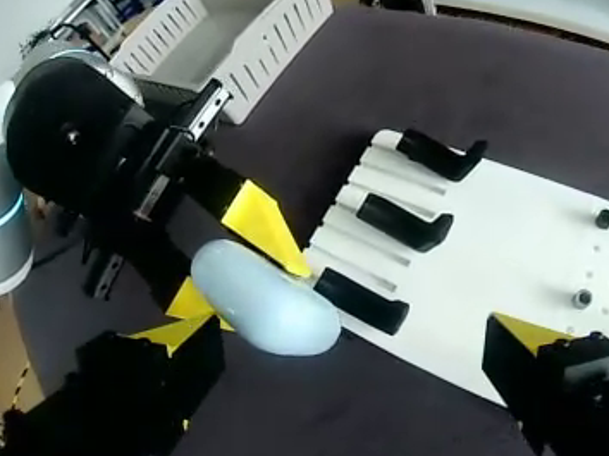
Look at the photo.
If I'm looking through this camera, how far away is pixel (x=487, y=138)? The depth is 26.3 centimetres.
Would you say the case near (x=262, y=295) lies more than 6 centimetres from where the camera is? yes
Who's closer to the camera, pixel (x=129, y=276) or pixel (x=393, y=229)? Pixel (x=393, y=229) sits closer.
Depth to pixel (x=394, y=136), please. Close to 29.1 centimetres.
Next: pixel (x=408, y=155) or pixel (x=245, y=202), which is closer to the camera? Pixel (x=245, y=202), by the look of it.
